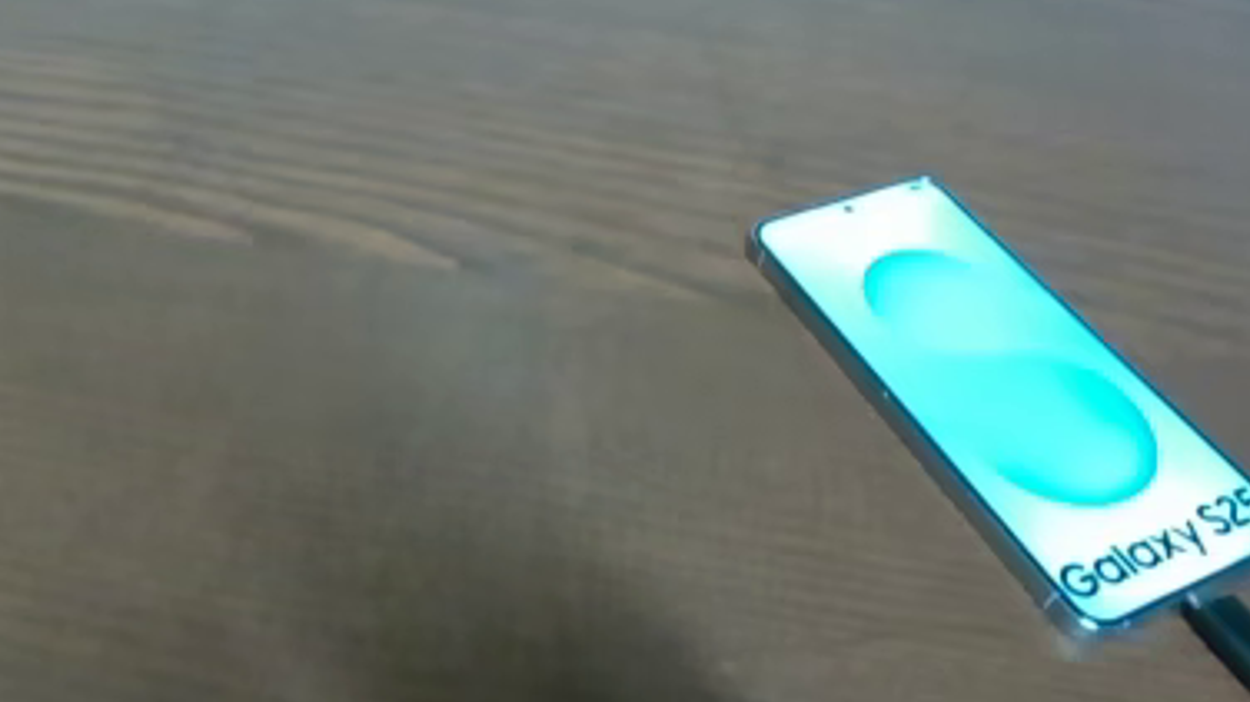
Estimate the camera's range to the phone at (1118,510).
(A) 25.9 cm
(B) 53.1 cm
A
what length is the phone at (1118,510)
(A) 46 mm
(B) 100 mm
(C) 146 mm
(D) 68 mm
C
